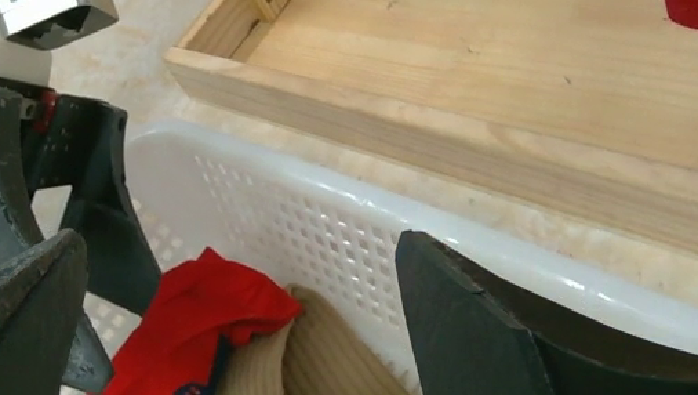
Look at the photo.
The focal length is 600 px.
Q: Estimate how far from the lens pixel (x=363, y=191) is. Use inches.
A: Approx. 11in.
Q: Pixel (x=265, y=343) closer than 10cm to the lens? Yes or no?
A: No.
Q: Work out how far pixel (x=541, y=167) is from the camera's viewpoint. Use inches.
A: Approx. 13in.
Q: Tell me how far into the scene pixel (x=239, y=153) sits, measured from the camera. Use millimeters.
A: Approx. 316mm.
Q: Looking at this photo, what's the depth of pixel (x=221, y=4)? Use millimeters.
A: Approx. 498mm.
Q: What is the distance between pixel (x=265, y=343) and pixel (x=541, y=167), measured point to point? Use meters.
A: Approx. 0.17m.
